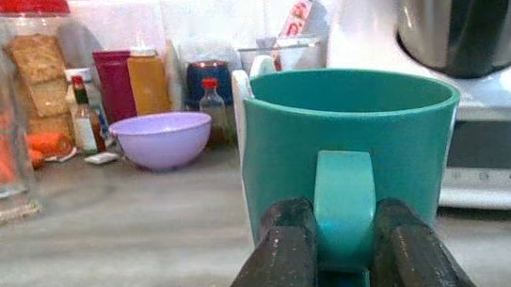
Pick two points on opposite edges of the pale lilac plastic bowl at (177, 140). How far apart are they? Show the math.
Physical size ≈ 11.6 cm
Opposite edges: (121, 146), (208, 137)
Size in pixels = √((208 − 121)² + (146 − 137)²) = 87 px
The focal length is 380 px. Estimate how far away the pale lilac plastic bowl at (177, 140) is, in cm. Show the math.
Distance = focal length × physical size ÷ size in pixels = 380 × 11.6 ÷ 87 = 50.7 cm
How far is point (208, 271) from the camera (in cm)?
30.0
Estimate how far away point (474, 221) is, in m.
0.36
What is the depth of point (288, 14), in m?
0.64
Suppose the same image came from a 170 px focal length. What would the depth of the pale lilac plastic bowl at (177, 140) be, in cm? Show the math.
Distance = focal length × physical size ÷ size in pixels = 170 × 11.6 ÷ 87 = 22.7 cm
